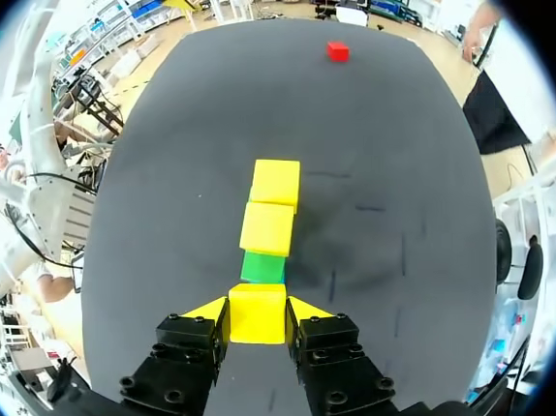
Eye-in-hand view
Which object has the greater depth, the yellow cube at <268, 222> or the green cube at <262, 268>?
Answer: the green cube
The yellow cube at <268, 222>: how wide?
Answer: 2.9 cm
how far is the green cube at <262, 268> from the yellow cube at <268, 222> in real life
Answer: 4.1 cm
